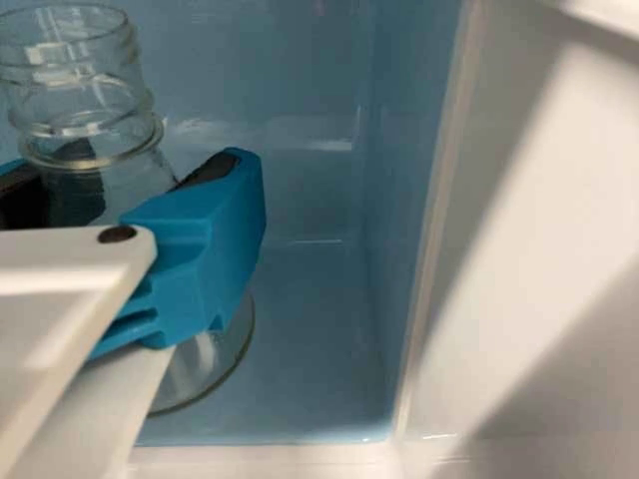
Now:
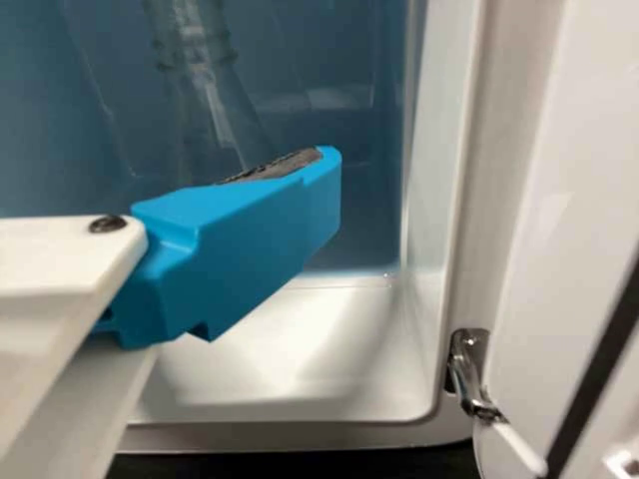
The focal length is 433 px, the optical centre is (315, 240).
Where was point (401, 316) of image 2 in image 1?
out of view
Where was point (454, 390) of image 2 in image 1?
out of view
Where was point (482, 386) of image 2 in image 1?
out of view
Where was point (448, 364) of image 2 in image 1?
out of view
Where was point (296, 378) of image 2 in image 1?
out of view
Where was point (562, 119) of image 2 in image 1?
out of view
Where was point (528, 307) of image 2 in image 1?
out of view
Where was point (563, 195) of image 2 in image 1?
out of view
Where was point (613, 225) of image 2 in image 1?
out of view
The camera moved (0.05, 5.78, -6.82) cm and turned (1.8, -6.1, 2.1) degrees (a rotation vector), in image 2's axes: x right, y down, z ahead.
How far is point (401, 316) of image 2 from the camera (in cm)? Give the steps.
Match in image 1: out of view, so can't triangulate
Estimated depth ≈ 20.7 cm
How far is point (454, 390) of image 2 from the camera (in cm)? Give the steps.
Match in image 1: out of view, so can't triangulate
Estimated depth ≈ 15.2 cm
